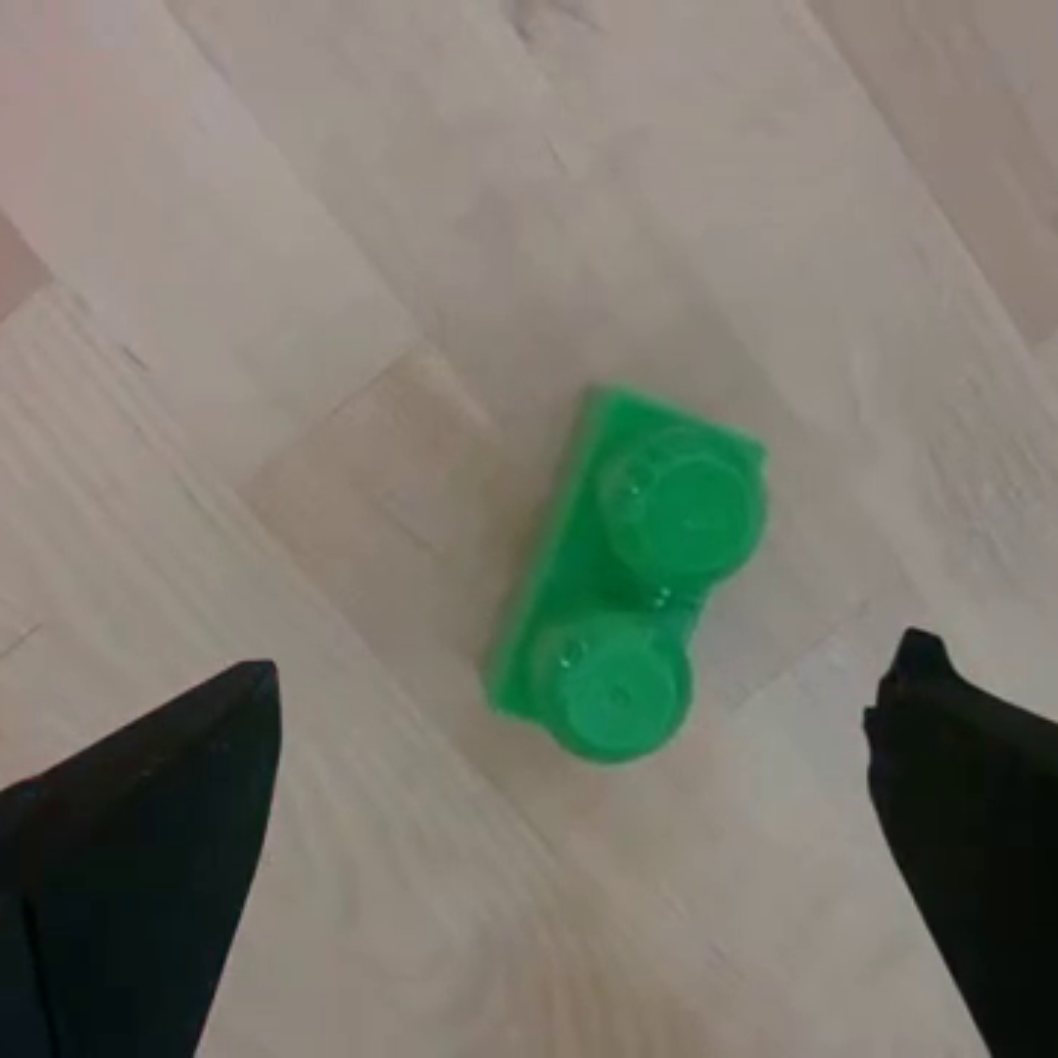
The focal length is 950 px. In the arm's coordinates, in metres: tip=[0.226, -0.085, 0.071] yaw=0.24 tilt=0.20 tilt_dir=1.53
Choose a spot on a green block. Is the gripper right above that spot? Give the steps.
Green block: pixel (659, 504)
Spot straight below the gripper: (502, 558)
Gap right in the picture ≈ 0.022 m
Gap up in the picture ≈ 0.015 m
Picture right, in the arm's axes = (cos(yaw), sin(yaw)) = (cos(0.24), sin(0.24)) = (0.971, 0.238)
Picture up, in the arm's axes = (-sin(yaw), cos(yaw)) = (-0.238, 0.971)
Move = gap right · picture right + gap up · picture up = 0.022 · (0.971, 0.238) + 0.015 · (-0.238, 0.971) = (0.018, 0.020) m
New position = tip + move = (0.226, -0.085) + (0.018, 0.020) = (0.244, -0.065) m
Distance to move = √(0.018² + 0.020²) = 0.027 m
Lined up (within 0.02 m)? 0.027 ≥ 0.02, so no
